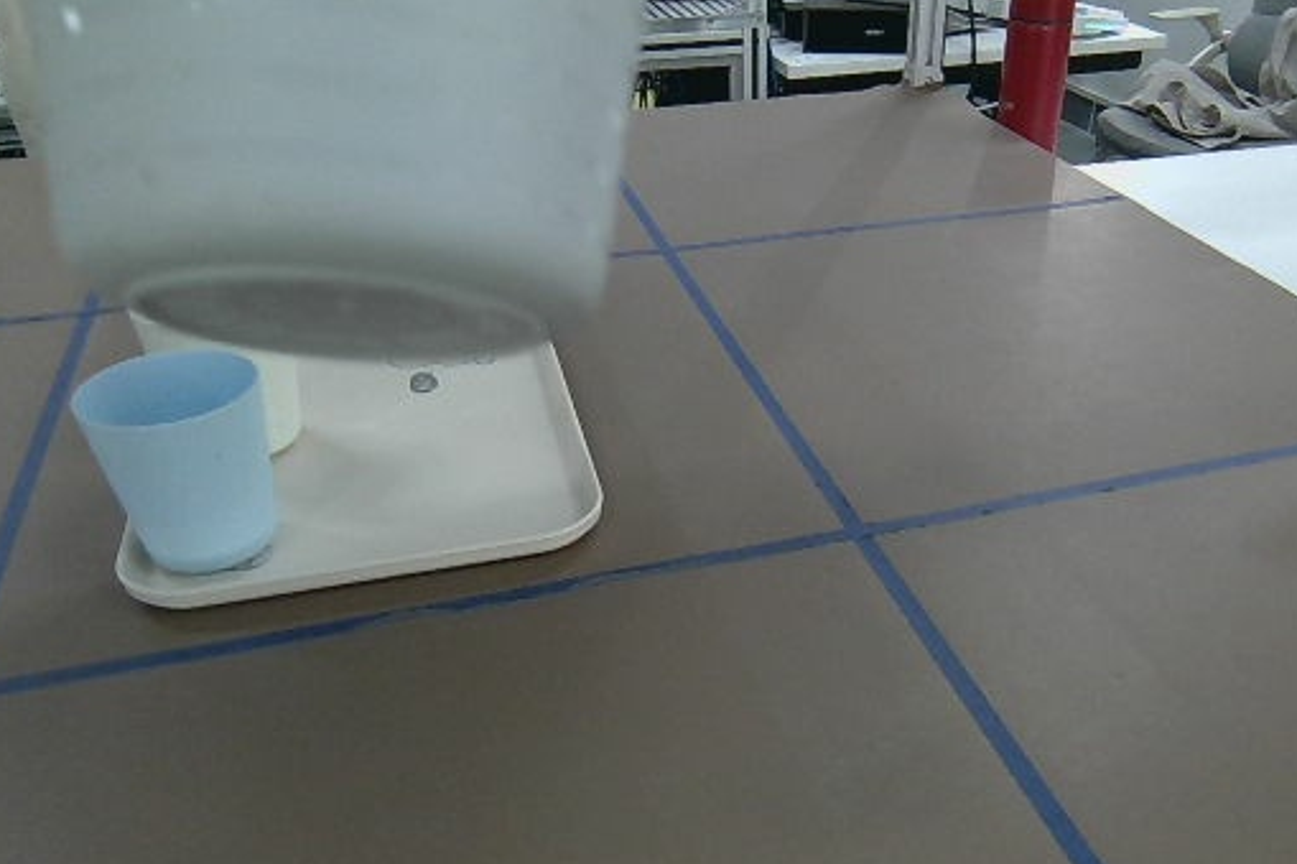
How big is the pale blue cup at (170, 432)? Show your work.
Physical size ≈ 10.0 cm
Edges: (160, 356), (189, 570)
Apparent size = √((189 − 160)² + (570 − 356)²) = 216 px
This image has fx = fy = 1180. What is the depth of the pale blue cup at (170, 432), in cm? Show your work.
Depth = focal length × physical size / apparent size = 1180 × 10.0 / 216 = 54.6 cm
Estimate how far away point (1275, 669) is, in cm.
49.9
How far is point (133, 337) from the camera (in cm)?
76.4
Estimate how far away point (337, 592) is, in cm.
54.0
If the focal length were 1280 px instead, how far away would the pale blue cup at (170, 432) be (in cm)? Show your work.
Depth = focal length × physical size / apparent size = 1280 × 10.0 / 216 = 59.3 cm
